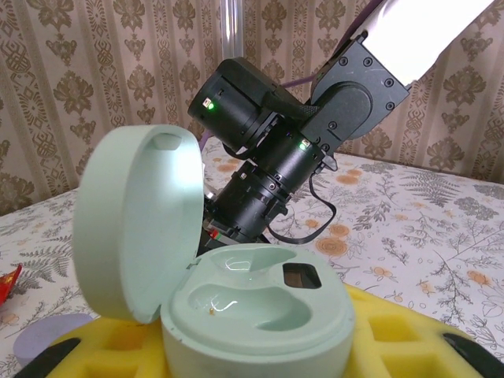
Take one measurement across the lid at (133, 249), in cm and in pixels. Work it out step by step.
Actual span ~ 3.6 cm
Endpoints: (123, 318), (151, 126)
Span in pixels = sqrt((151 - 123)**2 + (318 - 126)**2) = 194 px
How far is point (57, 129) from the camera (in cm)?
51.7
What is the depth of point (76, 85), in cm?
52.8
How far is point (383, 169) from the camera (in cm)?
61.9
